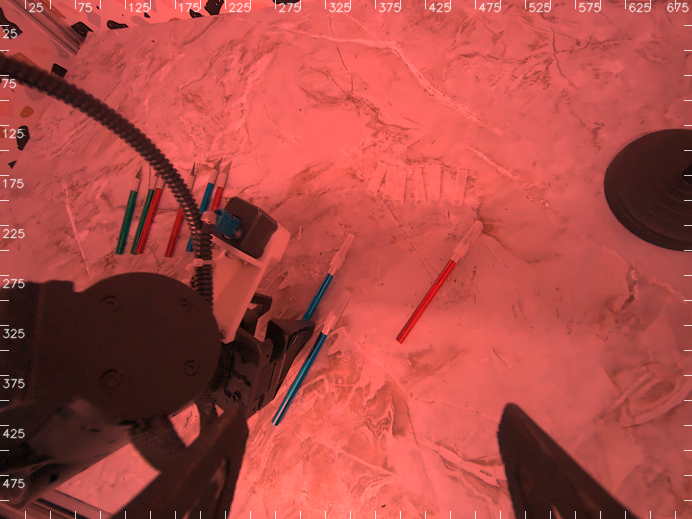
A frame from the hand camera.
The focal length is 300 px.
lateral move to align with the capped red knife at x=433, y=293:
right by 0.06 m
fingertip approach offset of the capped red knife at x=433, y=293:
0.19 m
